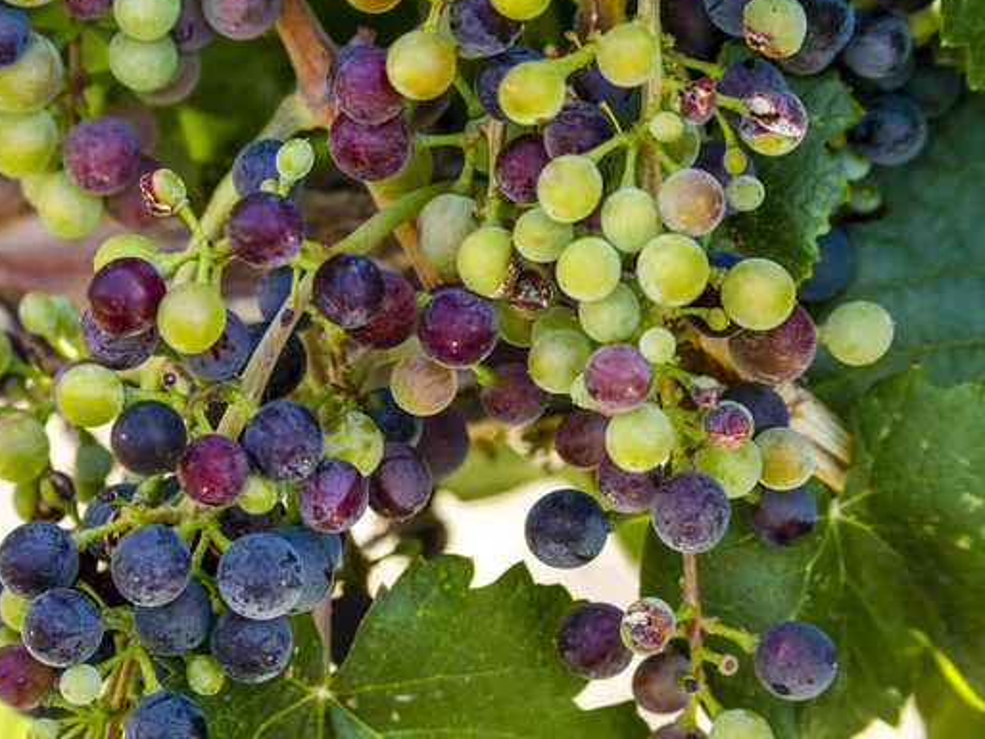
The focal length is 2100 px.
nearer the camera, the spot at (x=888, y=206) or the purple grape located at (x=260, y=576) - the purple grape located at (x=260, y=576)
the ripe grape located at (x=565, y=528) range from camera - 0.348 m
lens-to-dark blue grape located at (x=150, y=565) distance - 0.321 m
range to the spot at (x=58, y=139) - 0.399 m
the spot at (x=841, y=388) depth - 0.420 m
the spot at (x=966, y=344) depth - 0.430 m
